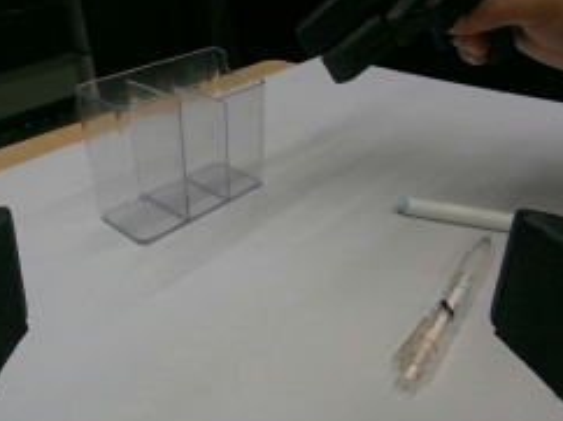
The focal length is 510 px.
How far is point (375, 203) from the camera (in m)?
0.394
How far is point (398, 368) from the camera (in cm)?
25.9
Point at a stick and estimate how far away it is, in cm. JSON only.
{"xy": [473, 215], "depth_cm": 35.4}
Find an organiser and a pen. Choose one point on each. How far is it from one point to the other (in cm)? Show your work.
Organiser: at (177, 140), depth ≈ 34.6 cm
Pen: at (438, 315), depth ≈ 28.7 cm
Offset across the image ≈ 19.0 cm
Depth offset = 34.6 − 28.7 = 5.9 cm
Distance = √(offset across the image² + depth offset²) = √(19.0² + 5.9²) = 19.9 cm
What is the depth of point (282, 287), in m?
0.317
